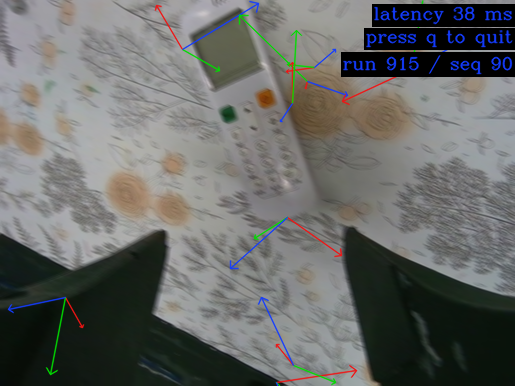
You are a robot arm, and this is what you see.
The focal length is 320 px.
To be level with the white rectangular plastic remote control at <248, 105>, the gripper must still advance 88 mm.
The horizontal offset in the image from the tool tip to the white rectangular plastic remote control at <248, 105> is 5 mm to the left.
